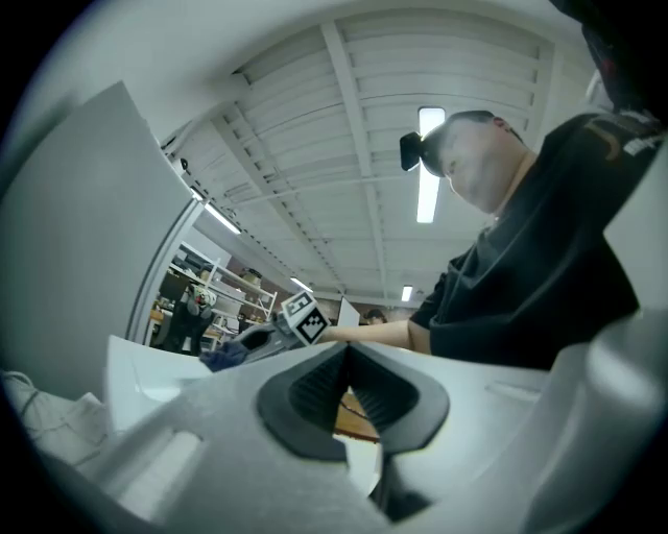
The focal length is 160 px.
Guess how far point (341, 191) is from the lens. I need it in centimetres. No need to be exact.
193 cm
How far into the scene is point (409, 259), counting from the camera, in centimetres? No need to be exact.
298 cm
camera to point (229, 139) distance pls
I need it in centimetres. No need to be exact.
131 cm
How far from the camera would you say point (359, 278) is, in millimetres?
4338 mm
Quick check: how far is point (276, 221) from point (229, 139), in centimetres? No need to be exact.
155 cm
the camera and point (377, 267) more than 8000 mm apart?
no
